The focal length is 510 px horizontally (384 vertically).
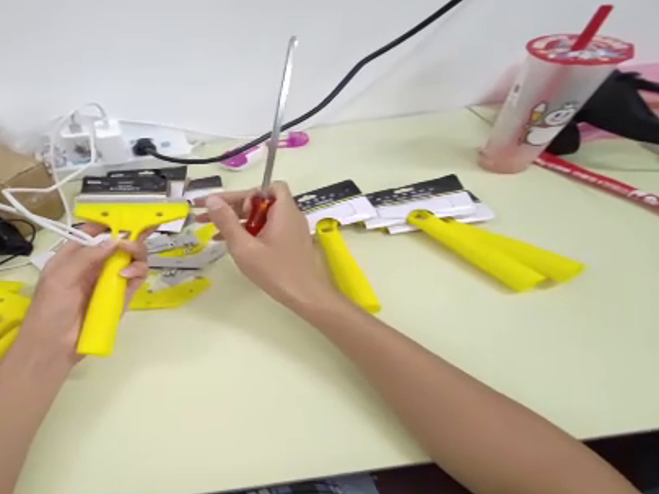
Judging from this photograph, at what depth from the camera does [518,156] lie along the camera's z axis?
0.736 metres

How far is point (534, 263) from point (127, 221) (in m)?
0.392

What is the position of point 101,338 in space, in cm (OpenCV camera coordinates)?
(-17.9, 9.6, 37.2)

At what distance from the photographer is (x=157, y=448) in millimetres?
354

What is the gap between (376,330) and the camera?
428mm

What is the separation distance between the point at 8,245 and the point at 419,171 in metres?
0.528

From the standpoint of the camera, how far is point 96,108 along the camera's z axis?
1.971 feet

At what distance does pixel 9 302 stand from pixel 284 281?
0.275 meters

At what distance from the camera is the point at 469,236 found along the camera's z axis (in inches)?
23.77

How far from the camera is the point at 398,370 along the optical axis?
41.5 cm

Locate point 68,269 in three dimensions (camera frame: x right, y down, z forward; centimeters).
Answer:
(-20.5, 2.2, 36.9)

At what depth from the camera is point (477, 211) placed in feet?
2.133

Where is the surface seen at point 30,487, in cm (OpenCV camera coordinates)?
(-21.6, 23.8, 31.6)

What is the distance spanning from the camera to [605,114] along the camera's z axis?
2.326 feet

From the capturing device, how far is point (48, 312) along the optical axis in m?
0.356

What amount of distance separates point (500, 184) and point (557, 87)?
0.141 m
